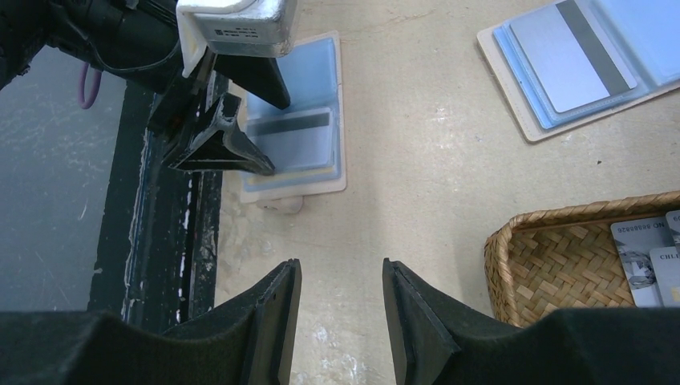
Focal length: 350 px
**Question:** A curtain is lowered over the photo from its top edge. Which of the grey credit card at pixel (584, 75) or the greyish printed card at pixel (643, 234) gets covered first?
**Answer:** the grey credit card

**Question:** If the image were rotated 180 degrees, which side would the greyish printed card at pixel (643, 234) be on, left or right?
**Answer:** left

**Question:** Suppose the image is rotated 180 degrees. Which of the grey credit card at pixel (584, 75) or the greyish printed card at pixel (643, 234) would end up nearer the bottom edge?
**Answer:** the grey credit card

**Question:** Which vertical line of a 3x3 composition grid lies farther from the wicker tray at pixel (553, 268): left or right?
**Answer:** left

